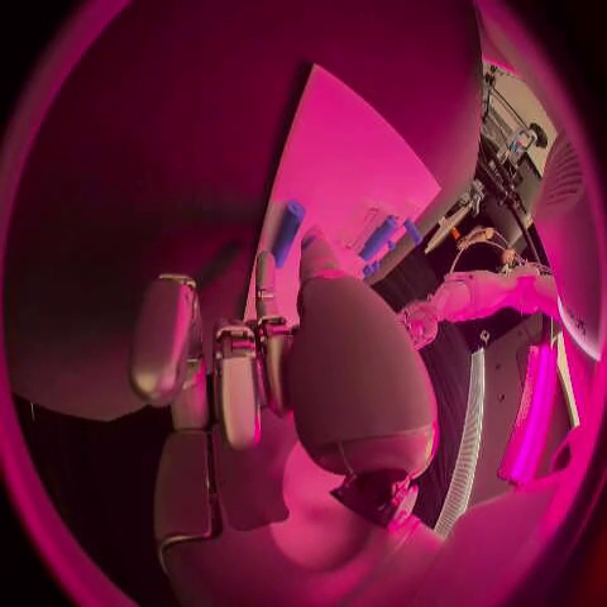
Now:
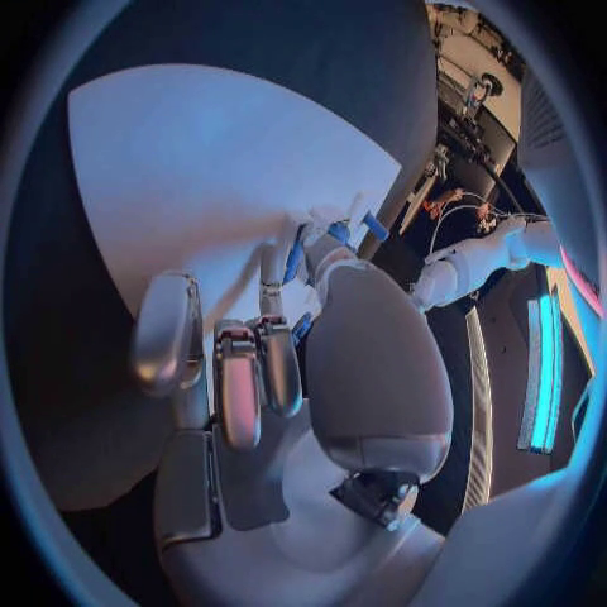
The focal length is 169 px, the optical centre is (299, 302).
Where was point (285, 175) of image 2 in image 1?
[373, 172]
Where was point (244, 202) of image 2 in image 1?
[350, 179]
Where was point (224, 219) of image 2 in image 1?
[338, 183]
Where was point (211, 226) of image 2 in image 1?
[331, 184]
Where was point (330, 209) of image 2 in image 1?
[387, 204]
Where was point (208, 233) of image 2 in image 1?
[328, 187]
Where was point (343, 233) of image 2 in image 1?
[394, 224]
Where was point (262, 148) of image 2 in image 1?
[370, 152]
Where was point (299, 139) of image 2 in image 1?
[387, 153]
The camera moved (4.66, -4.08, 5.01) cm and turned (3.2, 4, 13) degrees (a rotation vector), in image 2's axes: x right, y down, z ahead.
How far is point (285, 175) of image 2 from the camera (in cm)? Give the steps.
Same point in image 1: (373, 172)
Lens distortion: too large to triangulate
Estimated depth ≈ 9.4 cm
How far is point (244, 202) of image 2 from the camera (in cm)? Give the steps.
Same point in image 1: (350, 179)
Lens distortion: too large to triangulate
Estimated depth ≈ 8.6 cm
